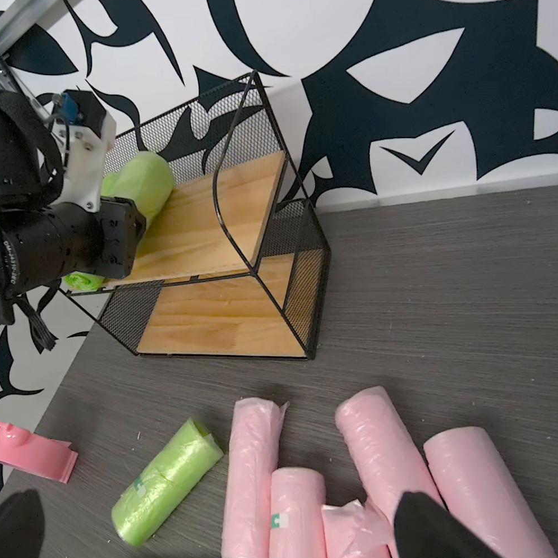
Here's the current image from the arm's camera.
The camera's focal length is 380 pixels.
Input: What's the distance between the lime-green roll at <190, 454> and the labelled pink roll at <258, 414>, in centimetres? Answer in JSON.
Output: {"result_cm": 8.8}
